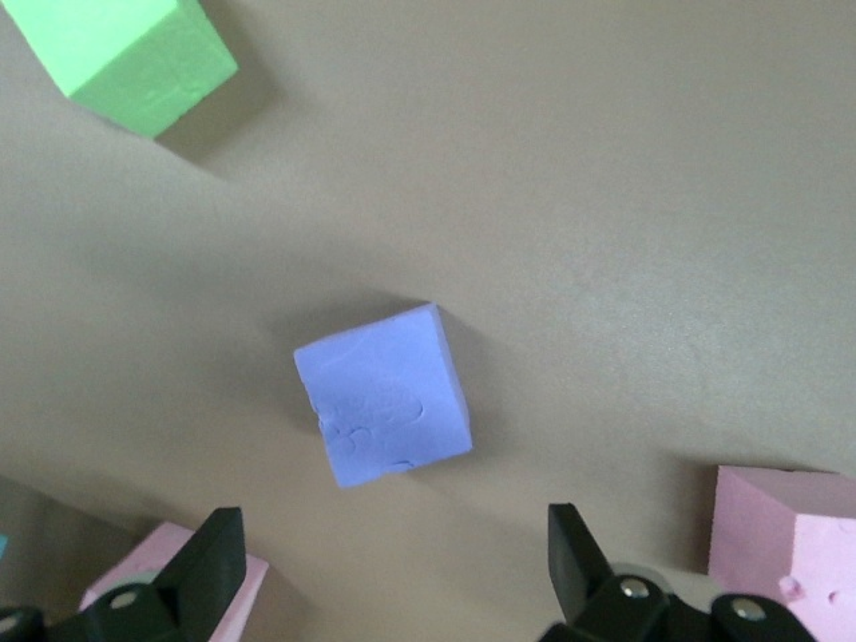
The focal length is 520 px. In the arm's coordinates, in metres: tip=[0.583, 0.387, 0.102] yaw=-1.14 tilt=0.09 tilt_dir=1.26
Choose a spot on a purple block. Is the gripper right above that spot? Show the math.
Purple block: at (381, 384)
Spot straight below the gripper: (411, 464)
Offset right in the picture ≈ -0.011 m
Offset up in the picture ≈ 0.033 m
Picture right, in the arm's axes = (cos(yaw), sin(yaw)) = (cos(-1.14), sin(-1.14)) = (0.418, -0.909)
Picture up, in the arm's axes = (-sin(yaw), cos(yaw)) = (0.909, 0.418)
Move = offset right · picture right + offset up · picture up = -0.011 · (0.418, -0.909) + 0.033 · (0.909, 0.418) = (0.025, 0.024) m
Goal = tip + move = (0.583, 0.387) + (0.025, 0.024) = (0.608, 0.411) m
Distance to move = √(0.025² + 0.024²) = 0.035 m
Lined up (within 0.02 m)? 0.035 ≥ 0.02, so no
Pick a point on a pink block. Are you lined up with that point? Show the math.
Pink block: at (783, 542)
Spot straight below the gripper: (411, 464)
Offset right in the picture ≈ 0.151 m
Offset up in the picture ≈ -0.034 m
Picture right, in the arm's axes = (cos(yaw), sin(yaw)) = (cos(-1.14), sin(-1.14)) = (0.418, -0.909)
Picture up, in the arm's axes = (-sin(yaw), cos(yaw)) = (0.909, 0.418)
Move = offset right · picture right + offset up · picture up = 0.151 · (0.418, -0.909) + (-0.034) · (0.909, 0.418) = (0.032, -0.151) m
Goal = tip + move = (0.583, 0.387) + (0.032, -0.151) = (0.615, 0.236) m
Distance to move = √(0.032² + (-0.151)²) = 0.154 m
Lined up (within 0.02 m)? 0.154 ≥ 0.02, so no
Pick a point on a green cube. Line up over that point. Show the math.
Green cube: at (138, 60)
Spot straight below the gripper: (411, 464)
Offset right in the picture ≈ -0.111 m
Offset up in the picture ≈ 0.166 m
Picture right, in the arm's axes = (cos(yaw), sin(yaw)) = (cos(-1.14), sin(-1.14)) = (0.418, -0.909)
Picture up, in the arm's axes = (-sin(yaw), cos(yaw)) = (0.909, 0.418)
Move = offset right · picture right + offset up · picture up = -0.111 · (0.418, -0.909) + 0.166 · (0.909, 0.418) = (0.104, 0.170) m
Goal = tip + move = (0.583, 0.387) + (0.104, 0.170) = (0.687, 0.557) m
Distance to move = √(0.104² + 0.170²) = 0.199 m
Lined up to begin with (within 0.02 m)? 0.199 ≥ 0.02, so no
